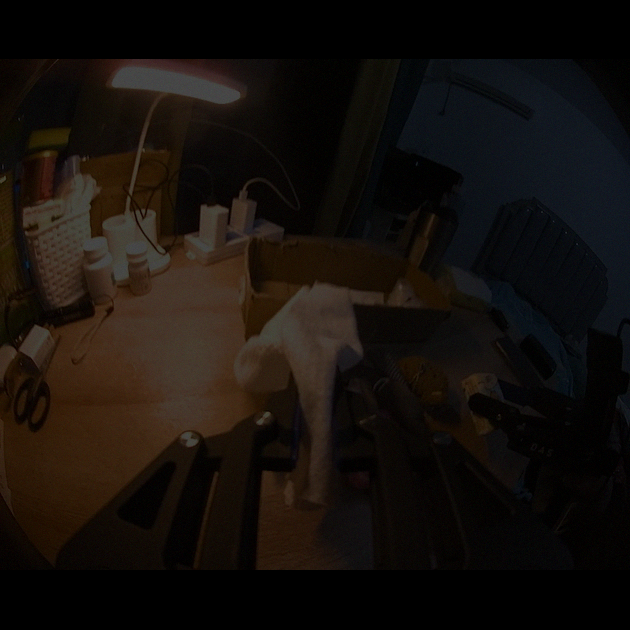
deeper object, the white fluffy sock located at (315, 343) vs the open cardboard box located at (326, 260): open cardboard box
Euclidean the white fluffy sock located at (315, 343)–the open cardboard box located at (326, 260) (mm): 240
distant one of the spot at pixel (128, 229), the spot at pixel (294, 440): spot at pixel (128, 229)
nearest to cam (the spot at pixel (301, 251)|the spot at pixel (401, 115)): spot at pixel (301, 251)
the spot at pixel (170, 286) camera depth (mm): 281
